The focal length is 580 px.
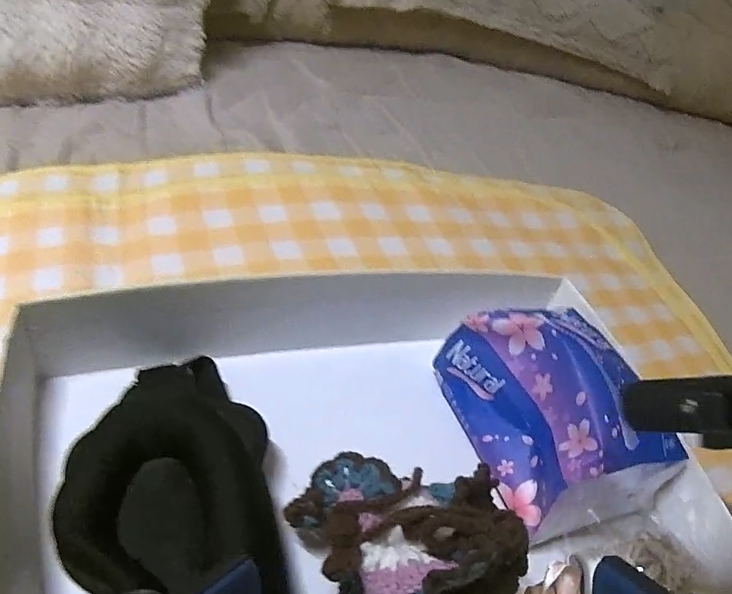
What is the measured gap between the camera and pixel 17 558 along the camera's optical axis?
17.3 cm

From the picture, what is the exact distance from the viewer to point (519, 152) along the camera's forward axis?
63.4cm

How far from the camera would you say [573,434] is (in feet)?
0.810

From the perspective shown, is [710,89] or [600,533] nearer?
[600,533]

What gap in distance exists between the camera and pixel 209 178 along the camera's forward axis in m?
0.429

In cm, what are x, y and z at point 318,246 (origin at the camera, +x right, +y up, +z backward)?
(-3.3, 3.5, -39.9)

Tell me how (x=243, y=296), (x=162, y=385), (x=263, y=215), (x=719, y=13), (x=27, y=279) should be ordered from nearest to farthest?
1. (x=162, y=385)
2. (x=243, y=296)
3. (x=27, y=279)
4. (x=263, y=215)
5. (x=719, y=13)

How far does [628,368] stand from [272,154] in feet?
1.074

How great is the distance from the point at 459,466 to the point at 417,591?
11.7 cm

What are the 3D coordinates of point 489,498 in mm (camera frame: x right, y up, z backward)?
(50, -82, -220)

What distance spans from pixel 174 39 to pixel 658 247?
0.547 metres

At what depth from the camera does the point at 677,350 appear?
433 mm

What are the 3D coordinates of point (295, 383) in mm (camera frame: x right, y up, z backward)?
(-38, -45, -303)

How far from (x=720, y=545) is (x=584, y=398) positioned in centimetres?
11.2

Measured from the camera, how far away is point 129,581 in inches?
7.08

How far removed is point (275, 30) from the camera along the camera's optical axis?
728 mm

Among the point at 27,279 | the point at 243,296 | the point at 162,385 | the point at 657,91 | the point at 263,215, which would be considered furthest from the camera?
the point at 657,91

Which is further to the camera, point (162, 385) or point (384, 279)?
point (384, 279)

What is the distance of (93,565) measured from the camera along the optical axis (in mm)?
184

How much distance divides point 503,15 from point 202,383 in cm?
78.5

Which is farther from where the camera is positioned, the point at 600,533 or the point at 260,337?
the point at 260,337

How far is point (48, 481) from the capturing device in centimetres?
22.7

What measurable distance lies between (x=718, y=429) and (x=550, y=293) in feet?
0.713
